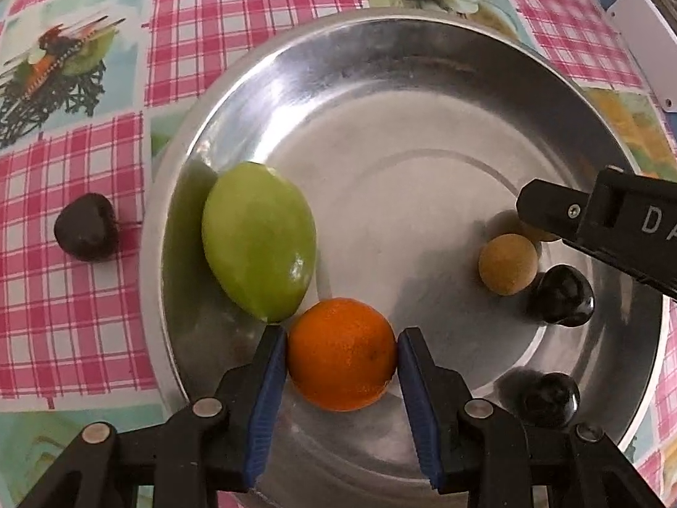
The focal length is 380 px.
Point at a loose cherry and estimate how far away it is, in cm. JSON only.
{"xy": [88, 228], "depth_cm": 12.2}
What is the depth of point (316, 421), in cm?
13.2
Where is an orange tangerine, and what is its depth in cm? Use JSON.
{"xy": [341, 358], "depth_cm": 10.7}
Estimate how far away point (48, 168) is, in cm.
14.1
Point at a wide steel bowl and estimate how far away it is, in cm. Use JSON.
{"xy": [394, 15], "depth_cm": 14.9}
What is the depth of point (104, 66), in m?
0.16
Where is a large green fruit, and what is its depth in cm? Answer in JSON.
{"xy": [261, 268], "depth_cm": 11.5}
